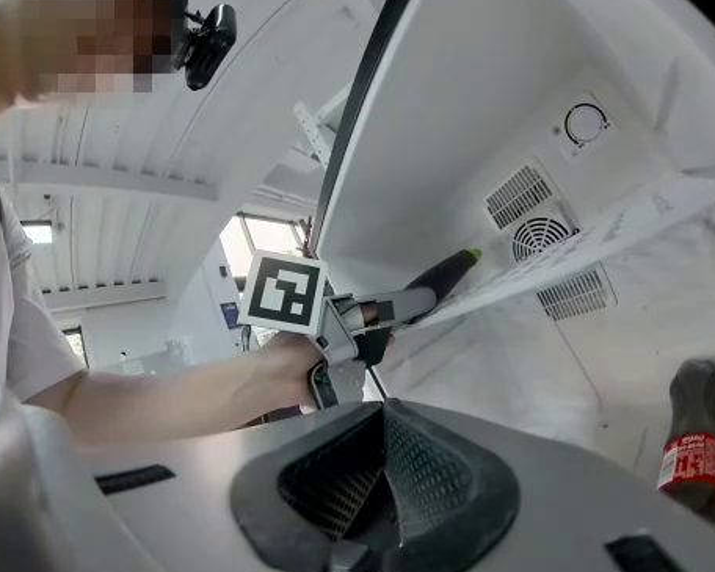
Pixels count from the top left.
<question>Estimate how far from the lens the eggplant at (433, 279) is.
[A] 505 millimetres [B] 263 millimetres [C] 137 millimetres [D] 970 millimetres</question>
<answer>B</answer>
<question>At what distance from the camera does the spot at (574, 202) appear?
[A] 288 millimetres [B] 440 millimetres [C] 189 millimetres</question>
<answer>C</answer>
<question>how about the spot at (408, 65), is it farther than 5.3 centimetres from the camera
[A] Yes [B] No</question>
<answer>A</answer>
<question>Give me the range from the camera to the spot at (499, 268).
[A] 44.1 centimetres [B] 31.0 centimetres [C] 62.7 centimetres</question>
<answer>B</answer>
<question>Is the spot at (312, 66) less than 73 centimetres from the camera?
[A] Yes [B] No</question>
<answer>B</answer>
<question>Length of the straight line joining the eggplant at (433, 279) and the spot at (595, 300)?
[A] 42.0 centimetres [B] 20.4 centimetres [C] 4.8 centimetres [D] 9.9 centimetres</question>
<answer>B</answer>
